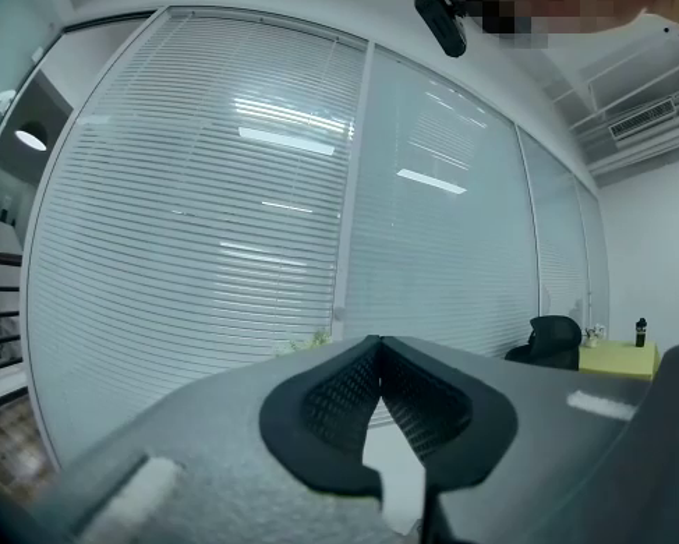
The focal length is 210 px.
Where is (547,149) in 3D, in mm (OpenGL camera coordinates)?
(1636, 930, -996)

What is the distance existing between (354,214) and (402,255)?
207 millimetres

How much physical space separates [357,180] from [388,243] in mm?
230

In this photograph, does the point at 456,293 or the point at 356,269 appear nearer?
the point at 356,269

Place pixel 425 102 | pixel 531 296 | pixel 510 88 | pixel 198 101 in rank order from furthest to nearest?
pixel 510 88
pixel 531 296
pixel 425 102
pixel 198 101

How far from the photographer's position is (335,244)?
61.9cm

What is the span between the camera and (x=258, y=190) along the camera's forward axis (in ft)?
1.89

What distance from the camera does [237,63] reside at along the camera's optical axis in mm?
544

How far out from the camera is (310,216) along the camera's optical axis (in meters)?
0.61

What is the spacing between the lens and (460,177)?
0.74 metres

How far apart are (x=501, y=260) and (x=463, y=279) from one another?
0.27 metres

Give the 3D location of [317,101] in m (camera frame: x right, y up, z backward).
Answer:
(-0.104, 0.610, -0.619)

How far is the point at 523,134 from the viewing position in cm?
91.5

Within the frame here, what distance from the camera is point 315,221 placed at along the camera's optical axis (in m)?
0.61

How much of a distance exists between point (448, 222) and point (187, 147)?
931 millimetres

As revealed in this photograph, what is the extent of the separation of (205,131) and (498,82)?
74.77 inches

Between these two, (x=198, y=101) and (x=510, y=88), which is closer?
(x=198, y=101)

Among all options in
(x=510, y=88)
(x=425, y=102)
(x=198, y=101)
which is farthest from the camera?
(x=510, y=88)

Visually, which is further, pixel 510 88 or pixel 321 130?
pixel 510 88

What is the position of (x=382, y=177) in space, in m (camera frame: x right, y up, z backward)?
(0.143, 0.321, -0.658)

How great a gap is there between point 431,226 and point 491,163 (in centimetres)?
58.5

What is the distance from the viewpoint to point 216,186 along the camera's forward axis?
1.790 ft

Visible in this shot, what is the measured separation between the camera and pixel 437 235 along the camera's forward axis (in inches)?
27.56
